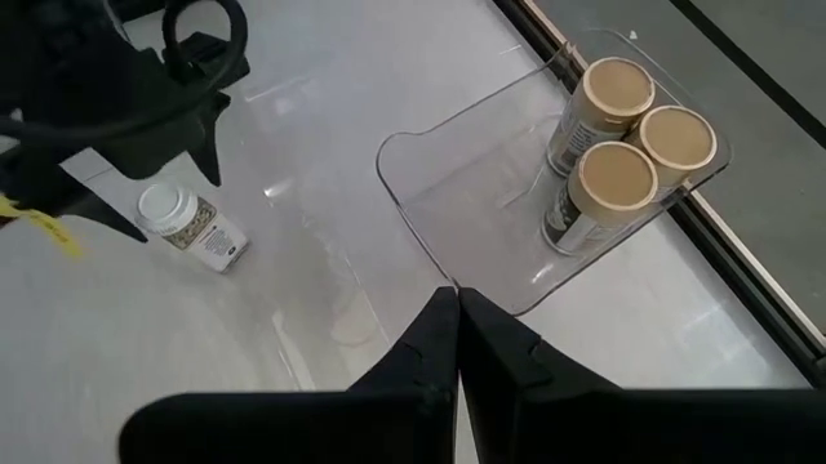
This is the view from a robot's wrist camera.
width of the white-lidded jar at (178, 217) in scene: 4.3 cm
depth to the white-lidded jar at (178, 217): 30.9 cm
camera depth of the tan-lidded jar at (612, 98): 33.4 cm
